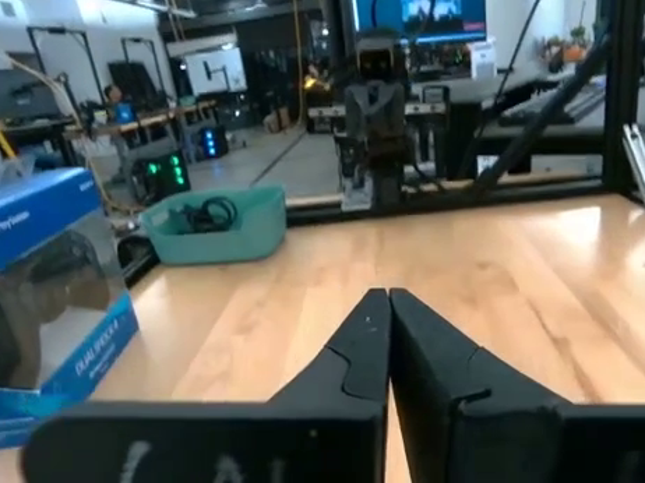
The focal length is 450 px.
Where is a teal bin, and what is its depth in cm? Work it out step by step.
Location: (249, 243)
Opposite edges: (146, 231), (285, 222)
Size in the image = √((285 − 146)² + (231 − 222)²) = 139 px
True size ≈ 19.9 cm
Depth = focal length × true size / size in the image = 450 × 19.9 / 139 = 64.4 cm
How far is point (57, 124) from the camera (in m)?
3.934
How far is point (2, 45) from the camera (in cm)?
416.4
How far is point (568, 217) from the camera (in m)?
0.640
